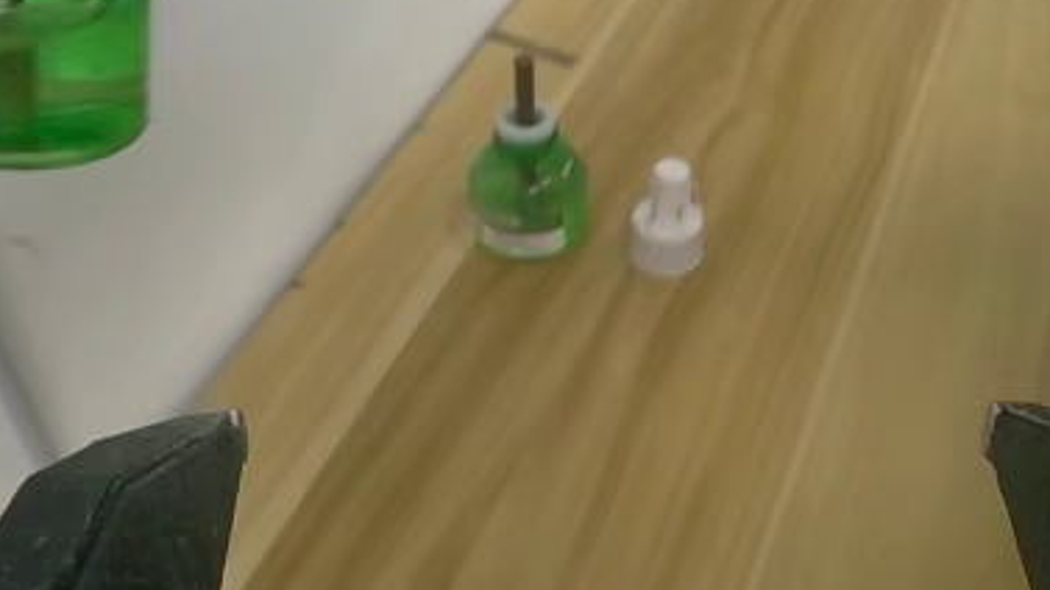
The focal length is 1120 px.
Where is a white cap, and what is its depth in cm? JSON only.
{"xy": [664, 218], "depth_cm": 40.6}
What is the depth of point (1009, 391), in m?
0.366
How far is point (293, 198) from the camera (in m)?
0.414
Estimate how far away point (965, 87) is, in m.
0.476
